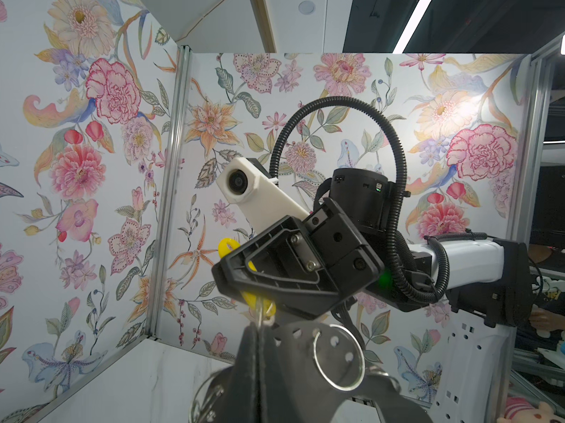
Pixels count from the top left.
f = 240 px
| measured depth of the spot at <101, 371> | 0.604 m |
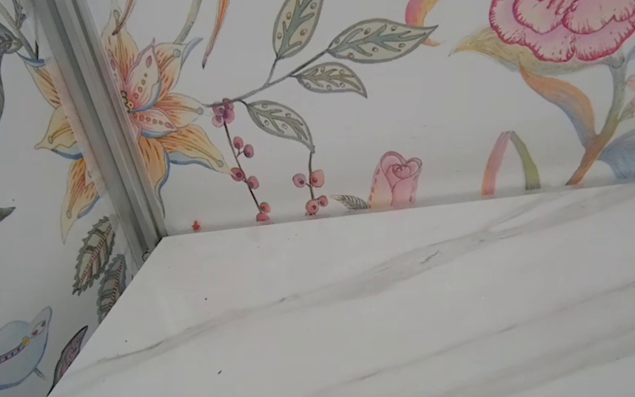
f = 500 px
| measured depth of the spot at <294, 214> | 0.543 m |
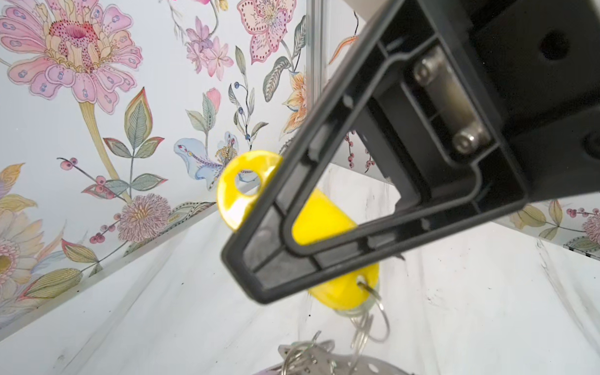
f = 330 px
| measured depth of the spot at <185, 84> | 0.606 m |
